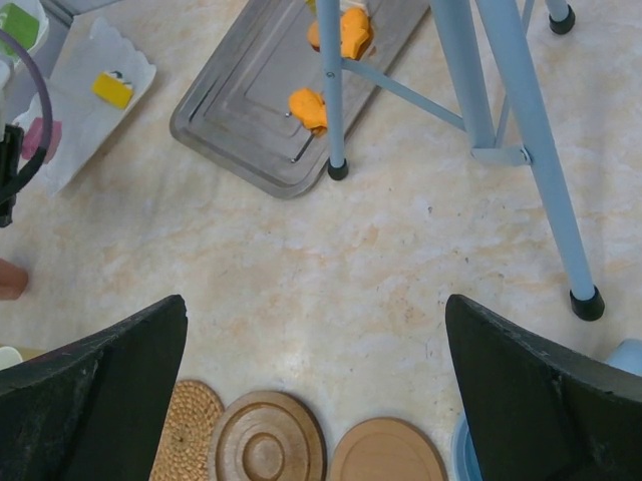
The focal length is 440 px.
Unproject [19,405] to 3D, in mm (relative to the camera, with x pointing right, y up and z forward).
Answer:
(-46, -25, 67)

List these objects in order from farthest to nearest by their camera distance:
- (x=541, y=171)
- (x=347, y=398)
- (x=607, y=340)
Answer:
(x=347, y=398) > (x=607, y=340) > (x=541, y=171)

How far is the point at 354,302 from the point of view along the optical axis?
384 mm

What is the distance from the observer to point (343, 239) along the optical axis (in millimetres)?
409

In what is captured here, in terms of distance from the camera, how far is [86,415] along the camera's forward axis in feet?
0.28

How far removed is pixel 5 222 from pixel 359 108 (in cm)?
36.4

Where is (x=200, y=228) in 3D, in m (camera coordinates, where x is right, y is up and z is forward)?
(-0.138, 0.013, 0.498)

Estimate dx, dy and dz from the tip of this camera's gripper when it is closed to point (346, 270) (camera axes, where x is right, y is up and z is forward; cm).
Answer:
(2.5, -0.6, 24.9)

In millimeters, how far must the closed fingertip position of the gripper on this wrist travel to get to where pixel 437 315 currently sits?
224

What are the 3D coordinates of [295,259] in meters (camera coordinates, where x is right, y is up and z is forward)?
(-0.025, -0.018, 0.426)

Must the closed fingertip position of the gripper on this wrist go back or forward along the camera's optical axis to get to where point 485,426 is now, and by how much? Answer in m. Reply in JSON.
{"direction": "back", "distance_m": 0.036}

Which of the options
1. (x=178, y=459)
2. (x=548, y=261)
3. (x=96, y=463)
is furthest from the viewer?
(x=178, y=459)

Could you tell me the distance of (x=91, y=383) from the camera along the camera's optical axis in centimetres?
8.7

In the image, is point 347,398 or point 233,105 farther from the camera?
point 233,105

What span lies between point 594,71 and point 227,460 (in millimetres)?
457

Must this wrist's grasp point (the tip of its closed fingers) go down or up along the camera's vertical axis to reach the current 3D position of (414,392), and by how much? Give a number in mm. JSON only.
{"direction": "down", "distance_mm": 97}

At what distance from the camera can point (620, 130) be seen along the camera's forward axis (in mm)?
330

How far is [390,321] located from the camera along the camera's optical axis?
36.3 centimetres

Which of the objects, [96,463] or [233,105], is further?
[233,105]

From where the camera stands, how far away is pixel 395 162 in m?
0.41

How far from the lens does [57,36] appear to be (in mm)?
825

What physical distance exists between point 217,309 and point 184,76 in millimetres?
350

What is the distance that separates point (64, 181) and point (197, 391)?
15.47 inches

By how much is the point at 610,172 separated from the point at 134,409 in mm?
356

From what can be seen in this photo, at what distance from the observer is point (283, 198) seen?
1.498 feet

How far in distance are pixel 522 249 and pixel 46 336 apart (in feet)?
1.87

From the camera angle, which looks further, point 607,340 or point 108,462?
point 607,340
